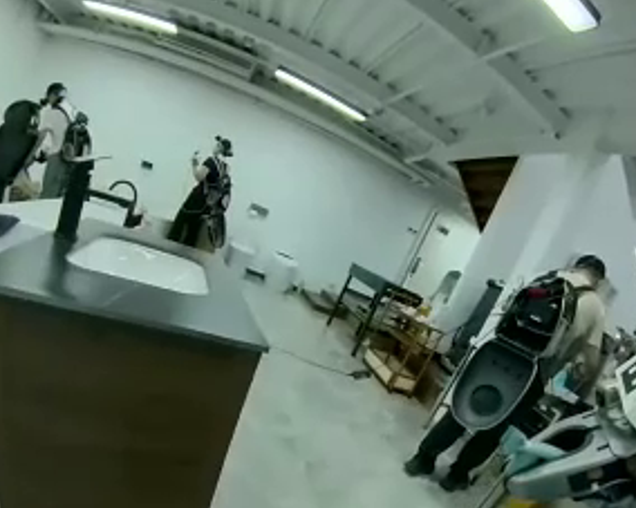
Q1. Is it the surface at (198, 497) or the surface at (263, 500) that's farther from the camera? Reply in plain English.
A1. Probably the surface at (263, 500).

Q2. From the surface at (401, 381), how far is the surface at (263, 500)? Reply in plain English.
A2. About 6.6 ft, straight-line.

Q3. Can you tell if the surface at (401, 381) is more than 21 ft away from the camera?
A3. no

Q4. Which is the more faraway one, the surface at (473, 292) or the surface at (393, 254)? Reply in plain English.
A4. The farther one is the surface at (393, 254).

Q5. What's the z-distance of the surface at (254, 180) from the camera? Reply in plain English.
A5. Around 16.4 ft.

Q6. What's the camera's distance to the surface at (274, 296)? Reply in plain English.
A6. The surface at (274, 296) sits about 15.0 ft away.

